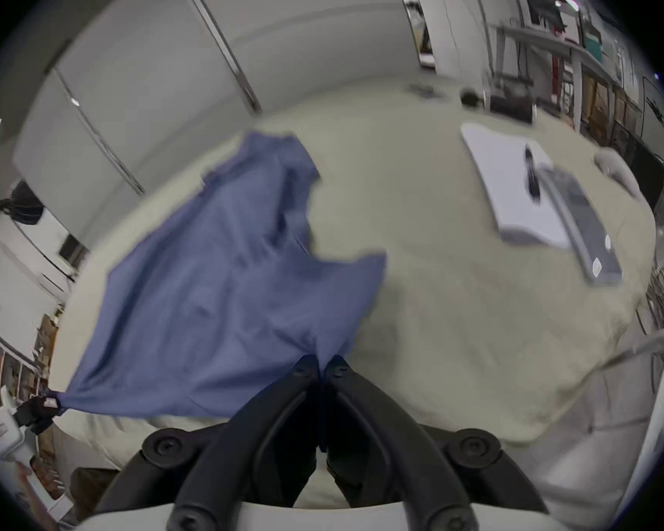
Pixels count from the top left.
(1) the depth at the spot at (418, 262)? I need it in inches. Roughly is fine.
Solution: 8 inches.
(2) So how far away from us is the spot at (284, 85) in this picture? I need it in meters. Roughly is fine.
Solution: 1.01 meters.
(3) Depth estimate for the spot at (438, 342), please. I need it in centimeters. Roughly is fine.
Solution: 17 centimeters.
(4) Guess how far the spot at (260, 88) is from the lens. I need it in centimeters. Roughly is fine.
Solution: 98 centimeters.
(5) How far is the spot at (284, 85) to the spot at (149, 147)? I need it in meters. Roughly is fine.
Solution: 0.97 meters.
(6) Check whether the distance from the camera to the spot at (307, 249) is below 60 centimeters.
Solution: Yes.
